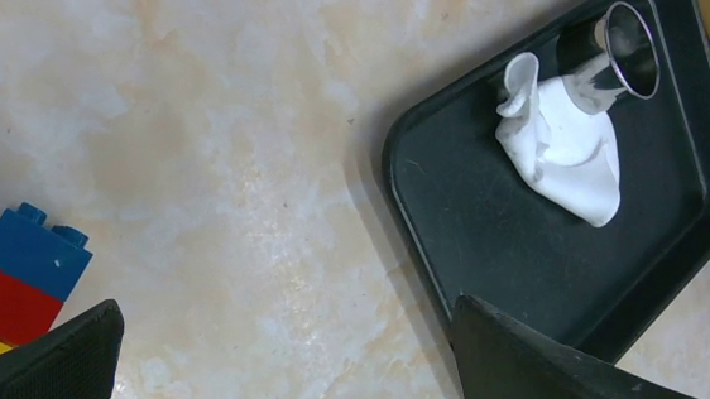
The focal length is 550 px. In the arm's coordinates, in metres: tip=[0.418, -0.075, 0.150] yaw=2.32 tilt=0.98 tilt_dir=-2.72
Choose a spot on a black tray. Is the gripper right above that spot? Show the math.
Black tray: pixel (584, 280)
Where the gripper would land: (173, 286)
Offset right in the image ≈ 0.317 m
Offset up in the image ≈ -0.003 m
Image right, in the arm's axes = (cos(yaw), sin(yaw)) = (cos(2.32), sin(2.32)) = (-0.681, 0.732)
Image up, in the arm's axes = (-sin(yaw), cos(yaw)) = (-0.732, -0.681)
Move = offset right × image right + offset up × image up = 0.317 × (-0.681, 0.732) + (-0.003) × (-0.732, -0.681) = (-0.214, 0.234) m
Goal = tip + move = (0.418, -0.075) + (-0.214, 0.234) = (0.204, 0.159) m
Length of the move = √((-0.214)² + 0.234²) = 0.317 m
Lined up (within 0.02 m)? 0.317 ≥ 0.02, so no
